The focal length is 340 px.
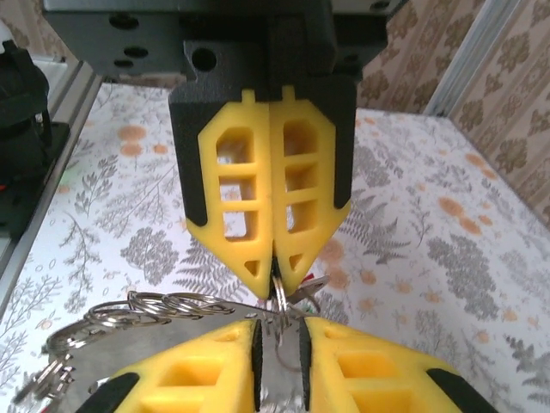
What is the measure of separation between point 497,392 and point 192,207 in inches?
14.84

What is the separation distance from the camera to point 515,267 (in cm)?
45.1

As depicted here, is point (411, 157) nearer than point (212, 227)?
No

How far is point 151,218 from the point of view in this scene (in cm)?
39.2

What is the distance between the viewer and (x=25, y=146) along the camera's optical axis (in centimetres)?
35.9

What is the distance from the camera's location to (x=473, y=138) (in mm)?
717

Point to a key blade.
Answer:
(311, 288)

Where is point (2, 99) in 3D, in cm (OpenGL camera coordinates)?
(-25.3, 9.8, -30.5)

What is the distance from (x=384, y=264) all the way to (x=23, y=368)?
368 mm

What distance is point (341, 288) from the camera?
0.37 metres

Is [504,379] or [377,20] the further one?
[504,379]

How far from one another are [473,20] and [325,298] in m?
0.67

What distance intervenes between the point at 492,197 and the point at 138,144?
1.873 ft

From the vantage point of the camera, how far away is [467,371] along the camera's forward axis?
0.33 m

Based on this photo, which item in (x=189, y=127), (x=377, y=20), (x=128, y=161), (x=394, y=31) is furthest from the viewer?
(x=394, y=31)

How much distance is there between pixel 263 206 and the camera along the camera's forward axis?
0.10 m

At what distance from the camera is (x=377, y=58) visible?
2.310 feet

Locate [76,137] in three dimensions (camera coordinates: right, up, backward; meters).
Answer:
(-0.283, 0.097, -0.467)
